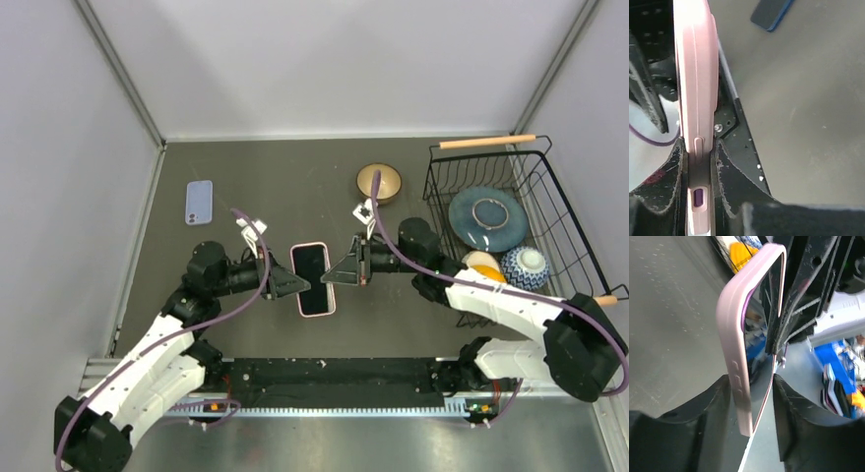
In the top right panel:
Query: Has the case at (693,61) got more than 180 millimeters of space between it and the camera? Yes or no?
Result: no
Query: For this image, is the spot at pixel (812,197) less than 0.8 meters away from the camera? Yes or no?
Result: yes
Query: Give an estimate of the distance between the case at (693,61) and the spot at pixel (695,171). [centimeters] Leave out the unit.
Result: 3.8
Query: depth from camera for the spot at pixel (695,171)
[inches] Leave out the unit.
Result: 3.9
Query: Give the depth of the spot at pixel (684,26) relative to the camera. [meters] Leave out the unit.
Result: 0.084
